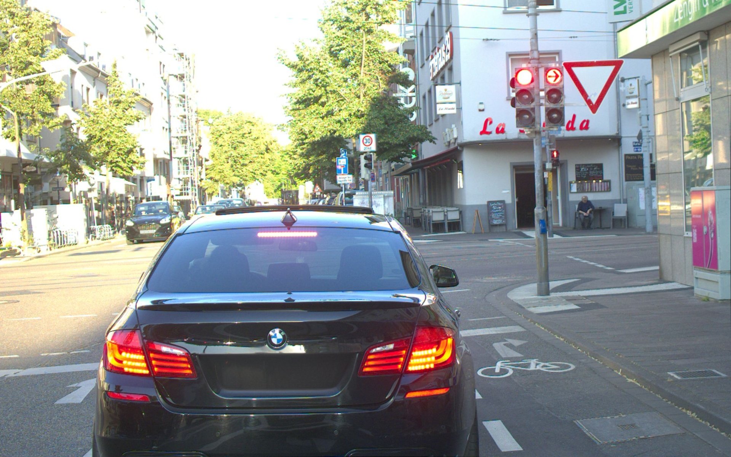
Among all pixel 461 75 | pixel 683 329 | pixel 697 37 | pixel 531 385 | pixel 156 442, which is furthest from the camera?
pixel 461 75

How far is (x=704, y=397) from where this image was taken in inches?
345

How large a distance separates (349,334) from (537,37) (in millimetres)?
42190

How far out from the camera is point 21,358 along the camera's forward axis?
12972 mm

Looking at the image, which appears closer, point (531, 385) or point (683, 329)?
point (531, 385)

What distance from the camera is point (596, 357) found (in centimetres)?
1157

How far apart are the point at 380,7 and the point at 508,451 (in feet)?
142

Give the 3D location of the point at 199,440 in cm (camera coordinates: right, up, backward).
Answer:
(-70, -92, -558)

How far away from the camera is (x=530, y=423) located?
8708 millimetres

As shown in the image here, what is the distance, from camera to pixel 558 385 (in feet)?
33.5

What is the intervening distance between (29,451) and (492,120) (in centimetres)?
3953

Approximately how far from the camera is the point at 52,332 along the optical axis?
1529 centimetres

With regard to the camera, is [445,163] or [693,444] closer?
[693,444]

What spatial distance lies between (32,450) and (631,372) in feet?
15.6

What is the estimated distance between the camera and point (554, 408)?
9150mm

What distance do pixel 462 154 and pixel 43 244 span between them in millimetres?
16849

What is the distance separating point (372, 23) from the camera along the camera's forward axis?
1959 inches

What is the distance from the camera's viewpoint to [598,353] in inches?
457

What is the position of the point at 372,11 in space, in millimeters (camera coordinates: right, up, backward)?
(363, 8151, -50341)

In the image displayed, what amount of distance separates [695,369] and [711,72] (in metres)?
8.47

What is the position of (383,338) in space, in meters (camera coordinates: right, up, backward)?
(0.09, -0.49, -5.65)

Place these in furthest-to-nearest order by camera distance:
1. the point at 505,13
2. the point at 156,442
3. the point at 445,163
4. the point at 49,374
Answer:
1. the point at 445,163
2. the point at 505,13
3. the point at 49,374
4. the point at 156,442
